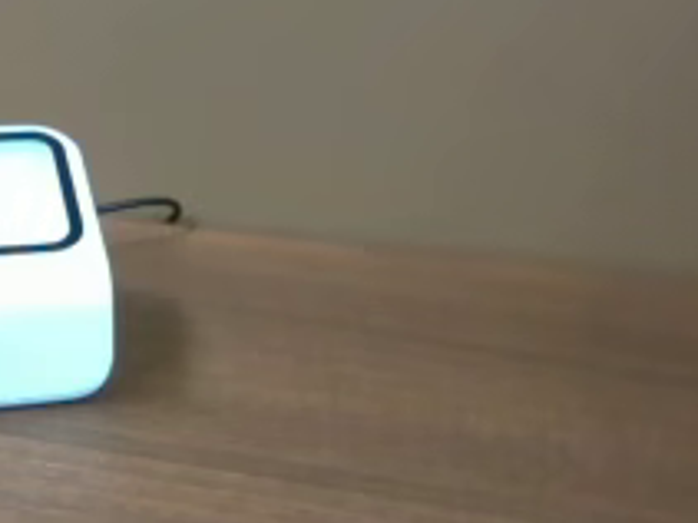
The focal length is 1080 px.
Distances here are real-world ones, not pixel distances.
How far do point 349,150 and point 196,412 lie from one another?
21.7cm

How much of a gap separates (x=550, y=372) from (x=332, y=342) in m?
0.103

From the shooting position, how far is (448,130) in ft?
2.051

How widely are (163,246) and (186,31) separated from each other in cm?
12.4

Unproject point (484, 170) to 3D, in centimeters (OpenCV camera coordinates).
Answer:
(7.3, -5.2, 63.5)

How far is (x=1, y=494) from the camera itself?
0.400 meters

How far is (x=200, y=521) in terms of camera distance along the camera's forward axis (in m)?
0.402

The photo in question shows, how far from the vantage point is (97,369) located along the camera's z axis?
46.3 cm

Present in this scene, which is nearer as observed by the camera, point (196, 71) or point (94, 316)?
point (94, 316)

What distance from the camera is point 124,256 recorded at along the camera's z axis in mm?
599

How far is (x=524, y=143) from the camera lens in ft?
2.059

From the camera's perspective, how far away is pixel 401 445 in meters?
0.466

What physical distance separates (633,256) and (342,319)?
0.191 meters

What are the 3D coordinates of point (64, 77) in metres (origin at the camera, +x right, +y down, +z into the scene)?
(-0.168, -0.109, 0.615)

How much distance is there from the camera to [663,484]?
463 mm

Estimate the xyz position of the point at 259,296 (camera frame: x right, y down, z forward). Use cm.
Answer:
(-4.9, 1.8, 57.5)

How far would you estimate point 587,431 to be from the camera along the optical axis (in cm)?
49.2

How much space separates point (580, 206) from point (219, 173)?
0.676 ft

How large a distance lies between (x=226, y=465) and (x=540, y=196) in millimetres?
283
